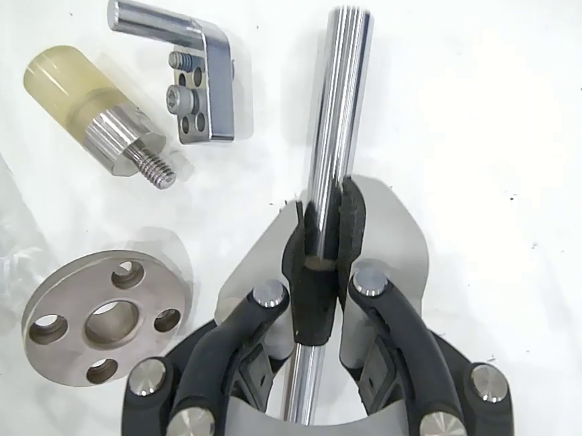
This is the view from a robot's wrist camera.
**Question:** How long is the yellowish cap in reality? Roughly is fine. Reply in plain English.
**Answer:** It measures roughly 6 cm.

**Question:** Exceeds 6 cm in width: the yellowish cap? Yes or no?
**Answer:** No

